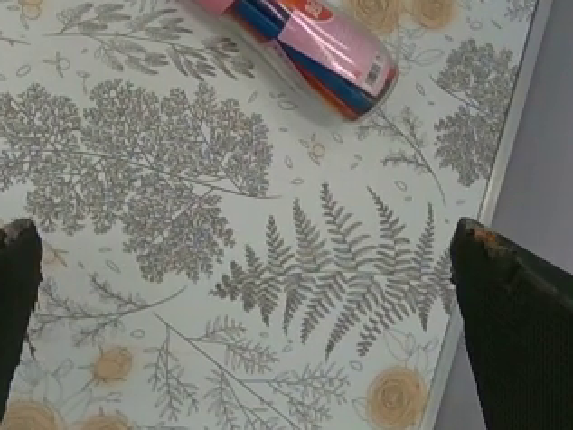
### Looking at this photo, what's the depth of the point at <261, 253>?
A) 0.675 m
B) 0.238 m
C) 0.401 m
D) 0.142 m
C) 0.401 m

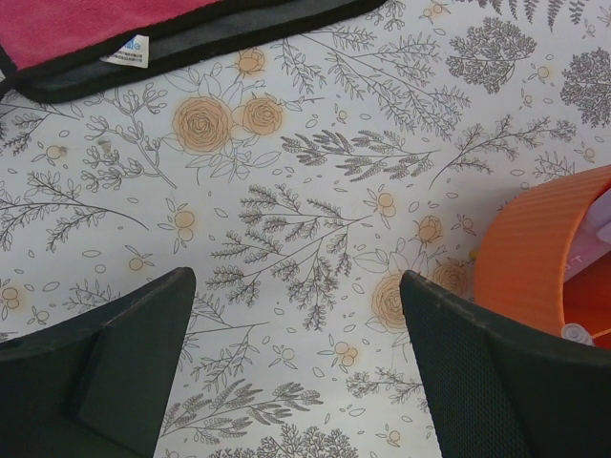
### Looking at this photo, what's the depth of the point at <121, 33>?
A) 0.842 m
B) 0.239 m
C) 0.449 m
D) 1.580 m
B) 0.239 m

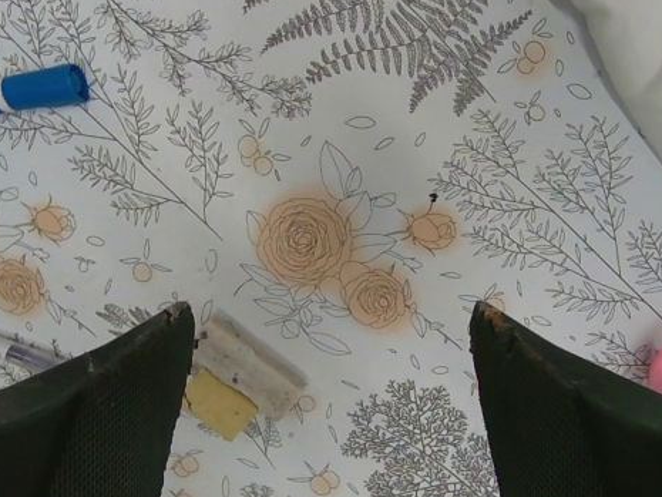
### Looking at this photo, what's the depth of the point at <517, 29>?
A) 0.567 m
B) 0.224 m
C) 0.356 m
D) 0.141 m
B) 0.224 m

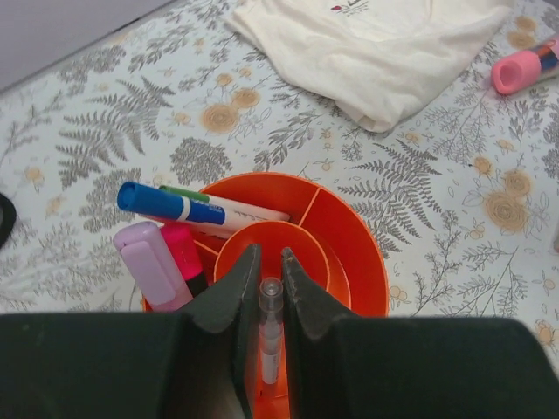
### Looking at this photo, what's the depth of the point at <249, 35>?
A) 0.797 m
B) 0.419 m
B) 0.419 m

